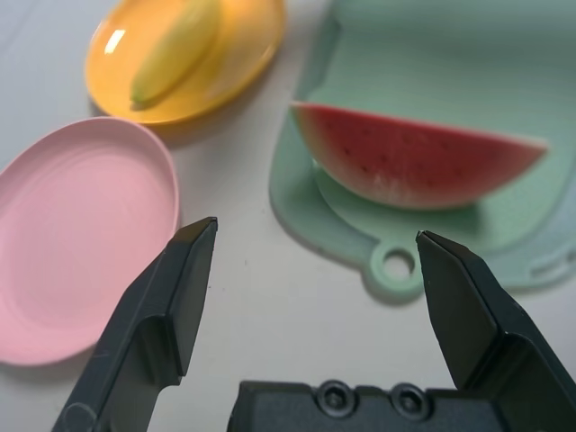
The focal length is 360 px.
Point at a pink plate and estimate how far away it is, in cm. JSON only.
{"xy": [88, 197], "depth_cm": 29.6}
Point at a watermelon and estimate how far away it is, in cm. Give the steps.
Position in the image: (399, 162)
Opposite edges: (308, 147), (511, 180)
Size in pixels = √((511 - 308)² + (180 - 147)²) = 206 px
Real size ≈ 10.6 cm
Distance from the camera = focal length · real size / size in pixels = 360 · 10.6 / 206 = 18.5 cm
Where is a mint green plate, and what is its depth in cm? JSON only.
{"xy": [389, 58], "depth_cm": 27.7}
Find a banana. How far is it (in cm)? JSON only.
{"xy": [178, 49], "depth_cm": 31.5}
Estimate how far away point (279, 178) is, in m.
0.257
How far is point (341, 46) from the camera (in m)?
0.296
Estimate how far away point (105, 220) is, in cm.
28.2
